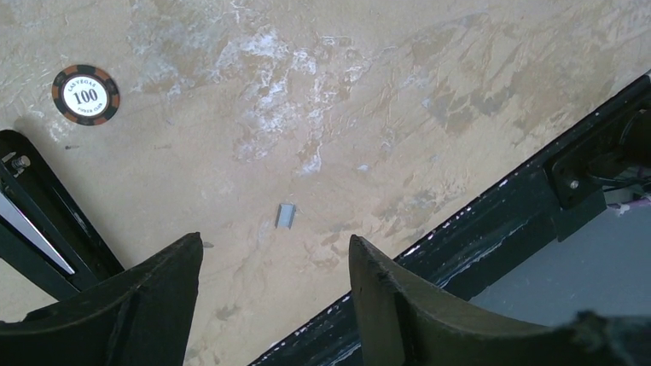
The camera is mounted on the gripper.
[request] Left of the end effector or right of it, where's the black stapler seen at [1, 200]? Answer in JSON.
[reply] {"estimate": "left"}
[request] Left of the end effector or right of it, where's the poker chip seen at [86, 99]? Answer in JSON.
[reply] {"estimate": "left"}
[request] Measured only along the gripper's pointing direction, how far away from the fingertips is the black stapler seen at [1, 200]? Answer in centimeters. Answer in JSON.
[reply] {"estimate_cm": 6.6}
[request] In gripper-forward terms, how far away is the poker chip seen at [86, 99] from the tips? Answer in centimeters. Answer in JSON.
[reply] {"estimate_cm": 12.1}
